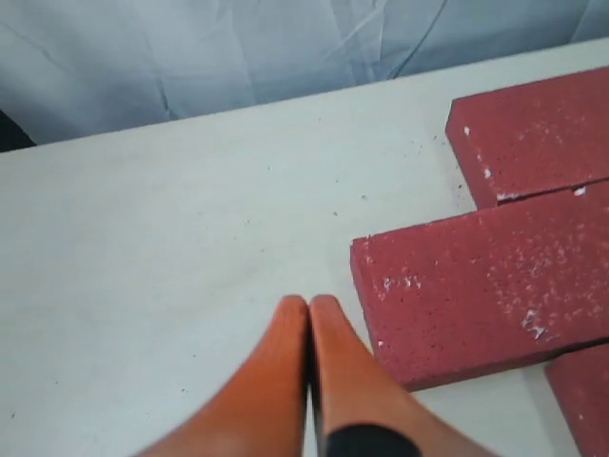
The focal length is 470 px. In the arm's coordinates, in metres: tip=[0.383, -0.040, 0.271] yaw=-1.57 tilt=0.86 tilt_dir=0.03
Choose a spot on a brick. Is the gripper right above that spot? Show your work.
Brick: pixel (534, 138)
Spot straight below the gripper: (320, 422)
Offset right in the picture ≈ 0.201 m
Offset up in the picture ≈ 0.233 m
Picture right, in the arm's axes = (cos(yaw), sin(yaw)) = (cos(-1.57), sin(-1.57)) = (0.001, -1.000)
Picture up, in the arm's axes = (-sin(yaw), cos(yaw)) = (1.000, 0.001)
Move = offset right × picture right + offset up × picture up = 0.201 × (0.001, -1.000) + 0.233 × (1.000, 0.001) = (0.233, -0.201) m
Target = tip + move = (0.383, -0.040) + (0.233, -0.201) = (0.616, -0.241) m
Distance to move = √(0.233² + (-0.201)²) = 0.308 m
Lined up (within 0.02 m)? 0.308 ≥ 0.02, so no
